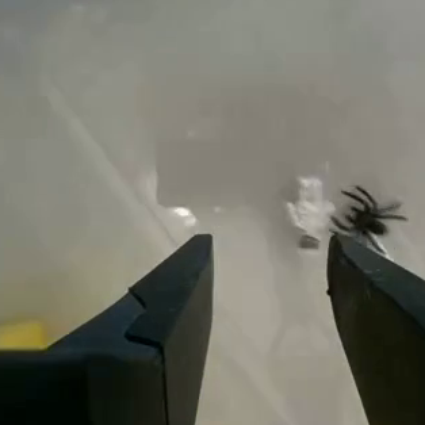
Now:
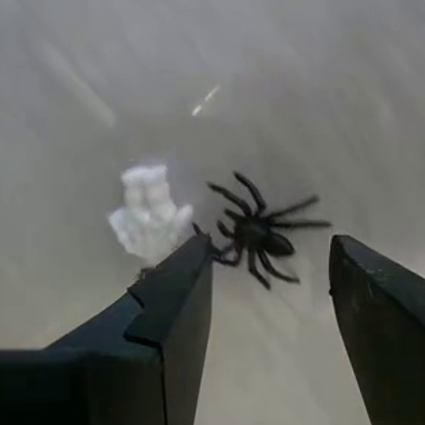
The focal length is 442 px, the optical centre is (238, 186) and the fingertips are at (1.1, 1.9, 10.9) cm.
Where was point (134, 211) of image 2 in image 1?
[304, 202]
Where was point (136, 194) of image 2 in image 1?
[306, 192]
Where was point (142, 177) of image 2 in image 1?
[312, 182]
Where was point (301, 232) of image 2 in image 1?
[391, 221]
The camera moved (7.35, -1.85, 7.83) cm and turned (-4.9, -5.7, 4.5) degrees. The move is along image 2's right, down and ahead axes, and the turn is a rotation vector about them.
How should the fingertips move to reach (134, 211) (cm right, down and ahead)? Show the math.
Same point in image 1: (304, 202)
Lens distortion: small
Corrected for the turn = (304, 202) rotated by (4.9, 5.7, -4.5) degrees = (349, 157)
Shift in x = 349 - 134 = 215 px
Pixels from centre = 349 - 238 = 111 px
Depth = (focal length * move right - pixels from centre * move ahead) / shift = (442 * 7.35 - 111 * 7.83) / 215 = (3248.7 - 869.13) / 215 = 2379.57 / 215 = 11.1 cm
Right of the camera = (x - centre x) * depth / focal length = (134 - 238) * 11.1 / 442 = -2.6 cm
Down from the camera = (y - centre y) * depth / focal length = (211 - 186) * 11.1 / 442 = 0.6 cm
Offset = (right, down, depth) - fingertips = (-2.6, 0.6, 11.1) - (1.1, 1.9, 10.9) = (-3.7, -1.3, 0.2) cm
Between the fingers? maybe
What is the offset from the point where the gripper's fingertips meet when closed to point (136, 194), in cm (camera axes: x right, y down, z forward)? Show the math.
Same point in image 1: (306, 192)
Lens distortion: small
Corrected for the turn = (306, 192) rotated by (4.9, 5.7, -4.5) degrees = (351, 147)
Shift in x = 351 - 136 = 215 px
Pixels from centre = 351 - 238 = 113 px
Depth = (focal length * move right - pixels from centre * move ahead) / shift = (442 * 7.35 - 113 * 7.83) / 215 = (3248.7 - 884.79) / 215 = 2363.91 / 215 = 11.0 cm
Right of the camera = (x - centre x) * depth / focal length = (136 - 238) * 11.0 / 442 = -2.5 cm
Down from the camera = (y - centre y) * depth / focal length = (194 - 186) * 11.0 / 442 = 0.2 cm
Offset = (right, down, depth) - fingertips = (-2.5, 0.2, 11.0) - (1.1, 1.9, 10.9) = (-3.6, -1.7, 0.1) cm
Between the fingers? maybe
